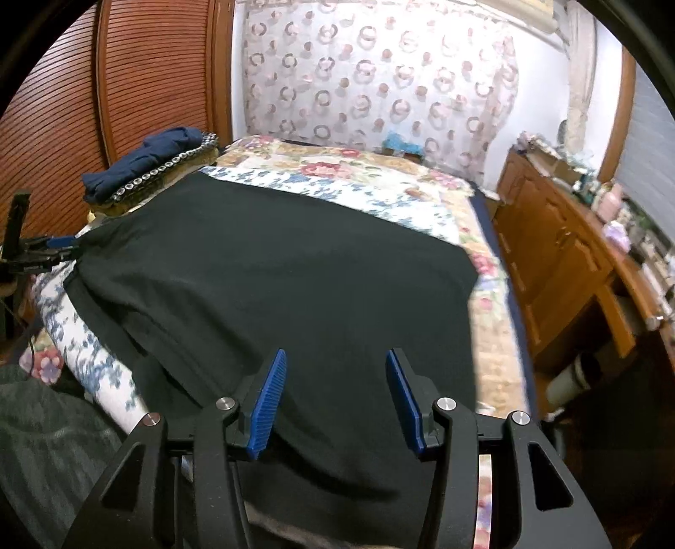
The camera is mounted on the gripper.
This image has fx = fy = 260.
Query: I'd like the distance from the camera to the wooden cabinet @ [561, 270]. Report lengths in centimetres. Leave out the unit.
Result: 99
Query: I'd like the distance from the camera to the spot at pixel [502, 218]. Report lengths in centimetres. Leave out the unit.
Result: 173
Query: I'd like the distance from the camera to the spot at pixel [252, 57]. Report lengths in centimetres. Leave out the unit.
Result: 159
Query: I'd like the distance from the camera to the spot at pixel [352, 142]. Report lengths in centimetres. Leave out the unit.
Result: 196
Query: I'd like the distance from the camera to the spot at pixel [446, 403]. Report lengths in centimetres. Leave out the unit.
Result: 7
